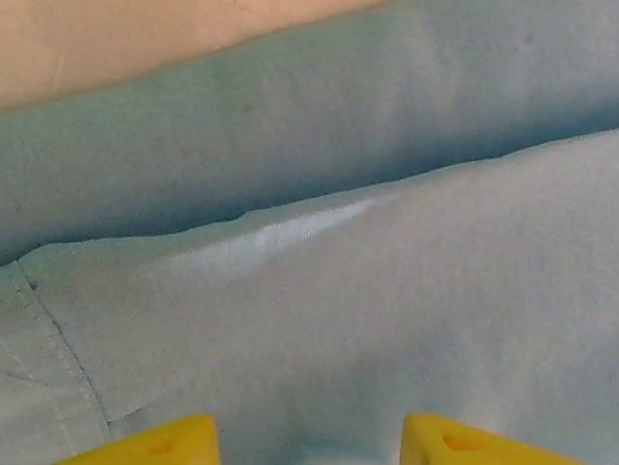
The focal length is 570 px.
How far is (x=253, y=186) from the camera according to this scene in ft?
0.43

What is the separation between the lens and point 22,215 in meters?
0.12

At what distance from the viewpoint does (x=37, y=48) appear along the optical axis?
0.11 m

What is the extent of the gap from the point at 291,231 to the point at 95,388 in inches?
2.15

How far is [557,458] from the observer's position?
74 millimetres

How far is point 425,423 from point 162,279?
6.4 cm

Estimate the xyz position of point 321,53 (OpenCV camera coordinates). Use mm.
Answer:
(3, -39, 125)

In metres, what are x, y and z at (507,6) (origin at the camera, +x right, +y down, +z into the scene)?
(0.047, -0.053, 0.135)

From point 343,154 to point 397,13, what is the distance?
3.3 cm

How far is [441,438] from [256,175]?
0.07m

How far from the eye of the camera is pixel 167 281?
0.12m

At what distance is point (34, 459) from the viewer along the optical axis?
12.3cm

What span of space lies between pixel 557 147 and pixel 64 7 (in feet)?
0.39

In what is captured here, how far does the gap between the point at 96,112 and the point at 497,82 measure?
0.09 m

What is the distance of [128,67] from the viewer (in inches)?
4.52

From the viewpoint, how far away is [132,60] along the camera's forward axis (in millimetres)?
115

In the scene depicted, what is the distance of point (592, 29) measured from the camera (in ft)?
0.47

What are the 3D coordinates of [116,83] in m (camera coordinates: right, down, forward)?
(-0.039, -0.030, 0.115)

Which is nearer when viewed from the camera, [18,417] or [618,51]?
[18,417]

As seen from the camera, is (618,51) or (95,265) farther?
(618,51)
